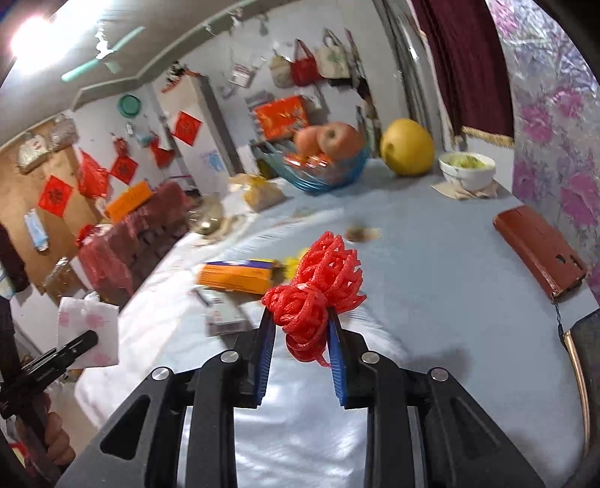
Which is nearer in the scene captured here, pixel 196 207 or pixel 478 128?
pixel 196 207

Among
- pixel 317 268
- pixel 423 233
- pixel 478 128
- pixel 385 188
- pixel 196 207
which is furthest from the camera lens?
pixel 478 128

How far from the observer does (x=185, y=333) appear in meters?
0.269

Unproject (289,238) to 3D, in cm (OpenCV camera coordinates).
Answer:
(-2.0, -3.0, 38.6)

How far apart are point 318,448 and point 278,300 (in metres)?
0.122

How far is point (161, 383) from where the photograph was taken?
56mm

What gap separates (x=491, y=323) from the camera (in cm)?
15.2

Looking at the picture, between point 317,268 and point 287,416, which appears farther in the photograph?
point 287,416

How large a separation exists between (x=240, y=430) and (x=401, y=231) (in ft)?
1.010

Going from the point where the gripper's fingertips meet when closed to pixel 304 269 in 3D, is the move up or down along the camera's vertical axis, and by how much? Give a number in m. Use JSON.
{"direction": "up", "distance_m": 0.028}

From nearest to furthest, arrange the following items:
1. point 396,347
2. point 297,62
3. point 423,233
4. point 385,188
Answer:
point 396,347, point 423,233, point 385,188, point 297,62

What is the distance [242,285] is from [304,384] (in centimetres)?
15.0

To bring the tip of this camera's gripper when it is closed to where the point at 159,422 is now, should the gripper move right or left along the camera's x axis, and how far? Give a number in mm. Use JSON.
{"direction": "left", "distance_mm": 40}

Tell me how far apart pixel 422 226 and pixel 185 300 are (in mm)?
379

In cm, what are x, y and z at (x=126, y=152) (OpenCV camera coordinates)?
(-204.9, -121.4, 192.2)

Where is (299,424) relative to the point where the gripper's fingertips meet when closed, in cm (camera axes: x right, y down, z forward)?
(-0.3, 9.6, 1.8)

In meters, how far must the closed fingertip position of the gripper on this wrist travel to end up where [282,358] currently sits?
0.100

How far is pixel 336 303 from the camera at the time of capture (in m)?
0.126

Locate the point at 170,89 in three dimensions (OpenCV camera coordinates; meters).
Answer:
(-1.406, -1.789, 1.700)

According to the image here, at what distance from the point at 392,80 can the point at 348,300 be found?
7.330ft

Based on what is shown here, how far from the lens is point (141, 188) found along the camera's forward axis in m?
1.348

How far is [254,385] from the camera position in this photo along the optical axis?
0.065 metres

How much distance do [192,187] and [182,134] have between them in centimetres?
71.0

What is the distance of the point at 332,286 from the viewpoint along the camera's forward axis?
0.125 metres

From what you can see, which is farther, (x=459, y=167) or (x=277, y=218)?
(x=277, y=218)

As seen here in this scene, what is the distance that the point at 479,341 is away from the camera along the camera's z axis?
5.74 inches

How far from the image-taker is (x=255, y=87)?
1.914 m
